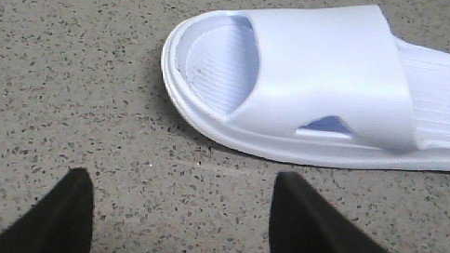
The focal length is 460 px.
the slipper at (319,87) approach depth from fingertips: 4.5 in
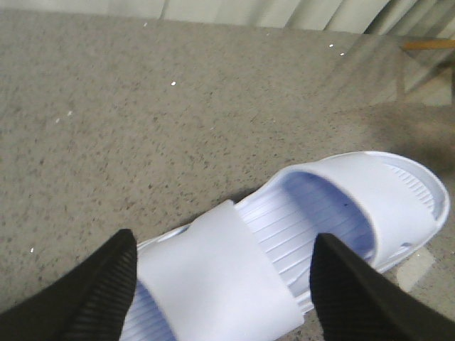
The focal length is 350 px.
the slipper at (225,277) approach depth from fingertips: 2.9 in
